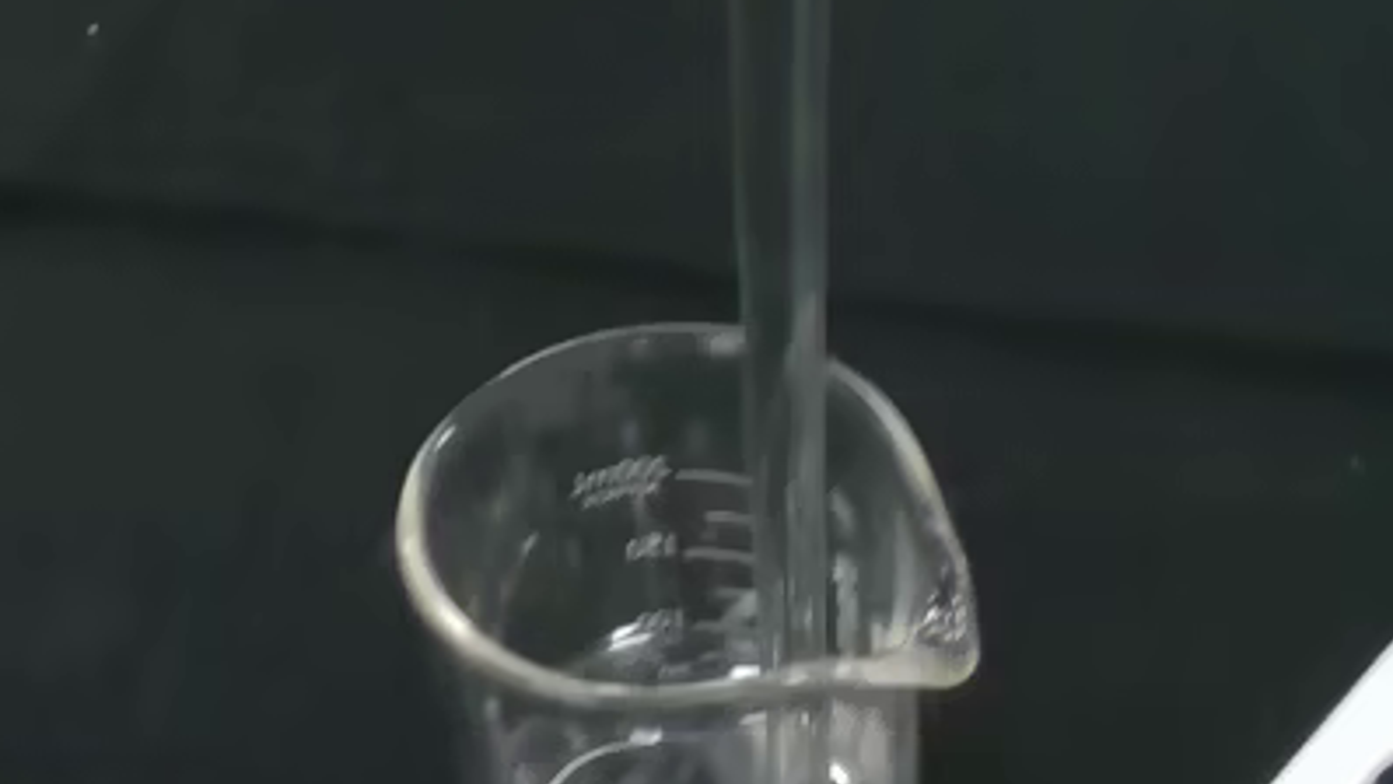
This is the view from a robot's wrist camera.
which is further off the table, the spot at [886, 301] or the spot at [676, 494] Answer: the spot at [676, 494]
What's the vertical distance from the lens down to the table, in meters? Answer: roughly 0.294 m
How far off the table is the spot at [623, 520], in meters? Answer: roughly 0.068 m
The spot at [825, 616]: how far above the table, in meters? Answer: roughly 0.057 m
